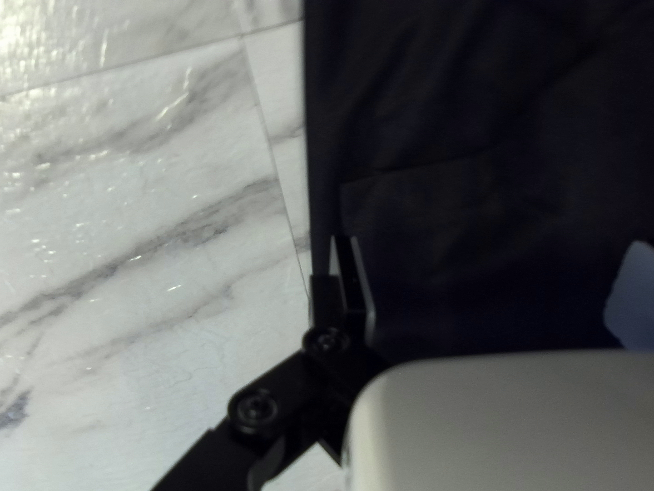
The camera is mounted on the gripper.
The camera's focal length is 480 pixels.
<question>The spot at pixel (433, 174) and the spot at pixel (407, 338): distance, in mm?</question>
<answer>81 mm.</answer>
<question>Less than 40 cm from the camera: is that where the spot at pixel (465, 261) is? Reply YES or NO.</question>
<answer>YES.</answer>
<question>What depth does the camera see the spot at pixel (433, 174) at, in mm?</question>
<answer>206 mm.</answer>
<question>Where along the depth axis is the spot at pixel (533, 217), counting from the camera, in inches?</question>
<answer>8.8 in.</answer>
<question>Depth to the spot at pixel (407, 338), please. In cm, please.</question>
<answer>23.6 cm.</answer>
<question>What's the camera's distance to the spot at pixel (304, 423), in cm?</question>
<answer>10.0 cm.</answer>
